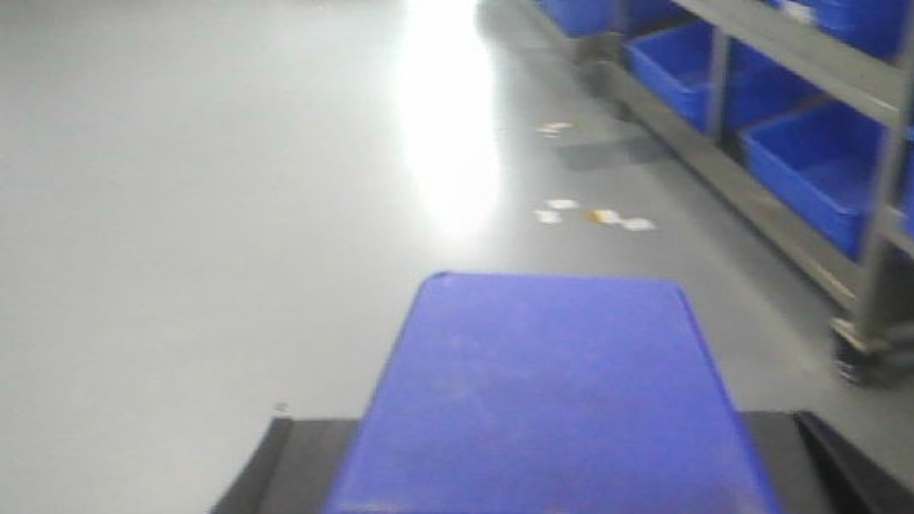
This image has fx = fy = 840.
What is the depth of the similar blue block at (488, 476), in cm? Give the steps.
Physical span ≈ 4.2 cm
Edge pixels: (338, 476), (763, 476)
Span in pixels = 763 − 338 = 425 px
Depth = focal length × physical span ÷ span in pixels = 840 × 4.2 ÷ 425 = 8.3 cm
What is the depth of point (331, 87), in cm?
296.8
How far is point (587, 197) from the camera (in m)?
2.25
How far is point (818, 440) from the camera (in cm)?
10.9
